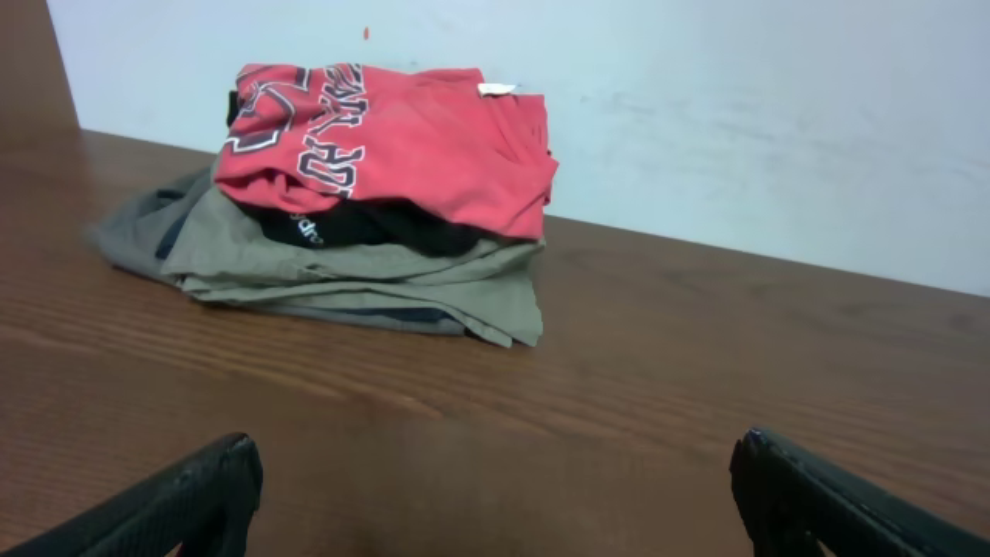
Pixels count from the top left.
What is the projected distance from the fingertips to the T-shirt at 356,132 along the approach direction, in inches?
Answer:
around 11.9 in
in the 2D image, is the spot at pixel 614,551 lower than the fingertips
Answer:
yes
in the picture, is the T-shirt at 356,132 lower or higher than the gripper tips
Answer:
higher
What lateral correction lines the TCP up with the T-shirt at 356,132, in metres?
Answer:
0.104 m left
